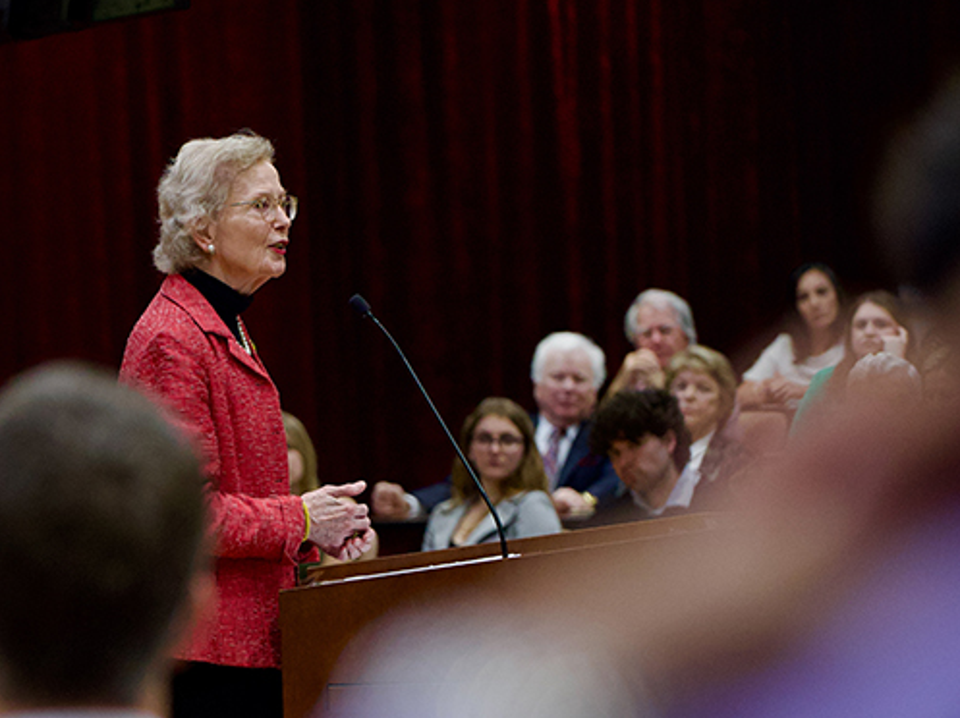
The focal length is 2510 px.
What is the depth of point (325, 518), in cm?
382.2
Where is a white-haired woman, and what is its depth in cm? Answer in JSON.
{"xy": [232, 448], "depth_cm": 396.0}
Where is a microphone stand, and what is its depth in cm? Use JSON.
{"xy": [441, 423], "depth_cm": 402.5}
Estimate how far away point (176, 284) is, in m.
4.029
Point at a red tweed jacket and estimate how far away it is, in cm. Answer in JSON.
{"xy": [230, 464], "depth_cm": 396.0}
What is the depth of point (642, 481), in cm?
549.3
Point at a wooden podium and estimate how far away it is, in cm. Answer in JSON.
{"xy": [420, 587], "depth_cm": 367.1}
